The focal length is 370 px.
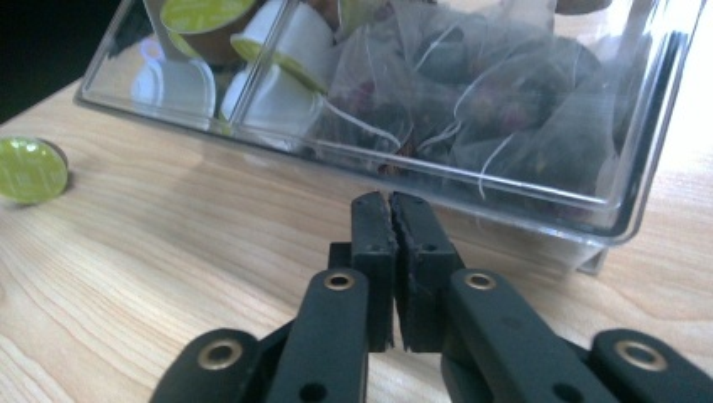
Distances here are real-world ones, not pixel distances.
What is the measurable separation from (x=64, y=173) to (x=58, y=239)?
6.3 cm

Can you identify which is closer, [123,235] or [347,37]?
[347,37]

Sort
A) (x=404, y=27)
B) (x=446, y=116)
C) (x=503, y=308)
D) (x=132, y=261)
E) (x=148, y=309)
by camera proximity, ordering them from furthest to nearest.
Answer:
(x=132, y=261) > (x=148, y=309) > (x=404, y=27) > (x=446, y=116) > (x=503, y=308)

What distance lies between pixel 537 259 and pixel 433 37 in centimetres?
10.8

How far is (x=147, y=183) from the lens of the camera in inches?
10.76

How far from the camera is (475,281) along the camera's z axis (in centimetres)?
7.2

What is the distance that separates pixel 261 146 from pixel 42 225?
9.30 inches

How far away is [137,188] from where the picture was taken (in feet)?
0.891

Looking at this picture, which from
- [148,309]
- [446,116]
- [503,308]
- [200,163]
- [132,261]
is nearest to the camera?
[503,308]

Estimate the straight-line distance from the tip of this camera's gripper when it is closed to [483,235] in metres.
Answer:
0.083

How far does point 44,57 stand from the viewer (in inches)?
19.16

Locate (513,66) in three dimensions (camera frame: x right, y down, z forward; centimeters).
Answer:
(5.9, -5.0, 13.5)

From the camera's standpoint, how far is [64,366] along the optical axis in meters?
0.179

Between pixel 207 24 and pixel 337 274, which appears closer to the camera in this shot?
pixel 337 274

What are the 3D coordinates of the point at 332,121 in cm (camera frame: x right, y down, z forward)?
(-0.9, -3.1, 14.3)

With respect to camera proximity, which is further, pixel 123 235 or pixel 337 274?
pixel 123 235

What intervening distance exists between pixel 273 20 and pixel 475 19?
0.306ft

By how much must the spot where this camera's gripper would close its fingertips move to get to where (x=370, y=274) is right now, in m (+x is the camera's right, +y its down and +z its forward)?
(-0.006, 0.009, -0.034)

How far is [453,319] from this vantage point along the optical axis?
6.9cm

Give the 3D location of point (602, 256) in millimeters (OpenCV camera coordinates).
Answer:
(105, 24, 155)

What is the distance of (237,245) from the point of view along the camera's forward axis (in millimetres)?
209

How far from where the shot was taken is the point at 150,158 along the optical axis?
0.978 ft

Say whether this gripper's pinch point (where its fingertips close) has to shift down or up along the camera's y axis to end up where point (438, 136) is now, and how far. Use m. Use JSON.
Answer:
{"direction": "up", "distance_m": 0.029}

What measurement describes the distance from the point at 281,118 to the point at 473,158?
93mm

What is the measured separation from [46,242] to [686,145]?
39.7 cm

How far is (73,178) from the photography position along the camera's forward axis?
0.994 ft

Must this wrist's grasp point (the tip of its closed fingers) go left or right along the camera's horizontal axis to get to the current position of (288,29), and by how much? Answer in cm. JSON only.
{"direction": "left", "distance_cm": 4.0}
